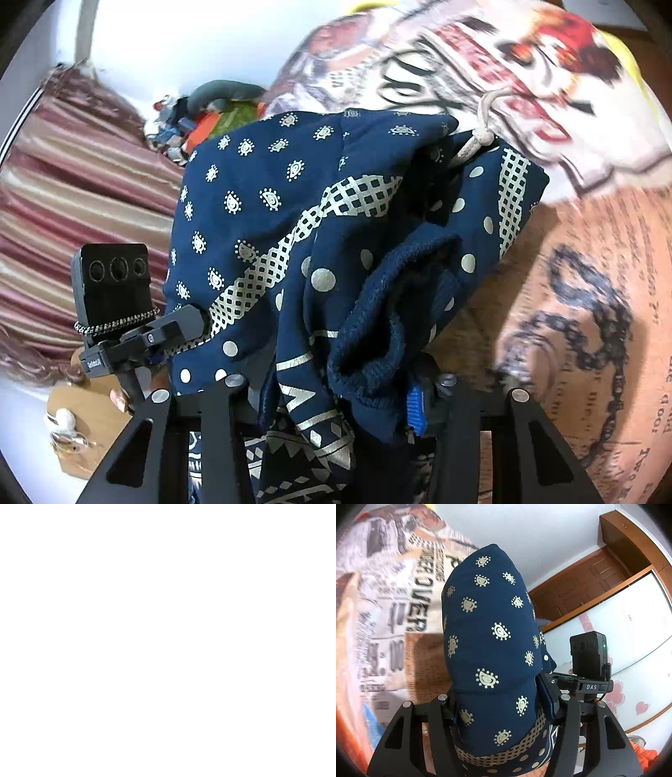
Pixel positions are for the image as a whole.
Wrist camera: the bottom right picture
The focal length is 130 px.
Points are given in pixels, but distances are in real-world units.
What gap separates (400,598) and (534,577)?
7.446 ft

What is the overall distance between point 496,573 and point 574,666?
0.623 feet

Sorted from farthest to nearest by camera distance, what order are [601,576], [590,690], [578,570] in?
1. [578,570]
2. [601,576]
3. [590,690]

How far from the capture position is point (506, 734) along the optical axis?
0.216ft

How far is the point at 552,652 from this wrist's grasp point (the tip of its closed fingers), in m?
1.352

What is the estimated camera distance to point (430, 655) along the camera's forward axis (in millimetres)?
224

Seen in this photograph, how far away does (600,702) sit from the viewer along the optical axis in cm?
6.4

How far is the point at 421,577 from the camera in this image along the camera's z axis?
0.737 feet

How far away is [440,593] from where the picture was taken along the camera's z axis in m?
0.256

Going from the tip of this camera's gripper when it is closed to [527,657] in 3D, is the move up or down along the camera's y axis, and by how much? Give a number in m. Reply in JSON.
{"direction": "up", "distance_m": 0.022}

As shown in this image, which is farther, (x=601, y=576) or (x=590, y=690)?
(x=601, y=576)

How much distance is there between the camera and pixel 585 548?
4.807 ft

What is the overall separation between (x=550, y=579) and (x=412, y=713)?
94.74 inches

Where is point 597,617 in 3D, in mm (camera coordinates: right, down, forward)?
(951, -224, 1056)

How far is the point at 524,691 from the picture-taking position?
0.079m

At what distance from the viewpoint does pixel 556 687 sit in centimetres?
8.7

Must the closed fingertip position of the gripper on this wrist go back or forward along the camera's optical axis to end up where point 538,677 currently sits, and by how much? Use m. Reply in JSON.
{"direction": "back", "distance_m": 0.032}

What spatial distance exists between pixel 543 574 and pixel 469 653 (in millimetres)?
2420

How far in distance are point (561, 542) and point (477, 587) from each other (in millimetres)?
2057

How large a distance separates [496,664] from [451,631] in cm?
3.8

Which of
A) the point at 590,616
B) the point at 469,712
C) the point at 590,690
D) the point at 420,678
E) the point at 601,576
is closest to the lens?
the point at 469,712

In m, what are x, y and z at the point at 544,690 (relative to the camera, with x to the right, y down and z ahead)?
(0.029, 0.037, 0.085)

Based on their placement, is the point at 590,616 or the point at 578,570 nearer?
the point at 590,616

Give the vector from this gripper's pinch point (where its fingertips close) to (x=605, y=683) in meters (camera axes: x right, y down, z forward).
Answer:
(0.158, 0.035, 0.015)

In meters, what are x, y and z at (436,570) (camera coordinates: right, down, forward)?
(-0.178, -0.178, 0.269)

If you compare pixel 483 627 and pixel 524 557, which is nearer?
pixel 483 627

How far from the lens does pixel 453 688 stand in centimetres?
7.4
